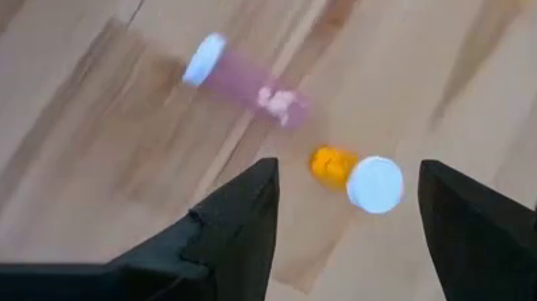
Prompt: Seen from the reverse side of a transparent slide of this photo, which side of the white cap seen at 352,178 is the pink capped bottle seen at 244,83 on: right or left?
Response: Right.

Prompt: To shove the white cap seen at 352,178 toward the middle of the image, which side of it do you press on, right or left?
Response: Right.

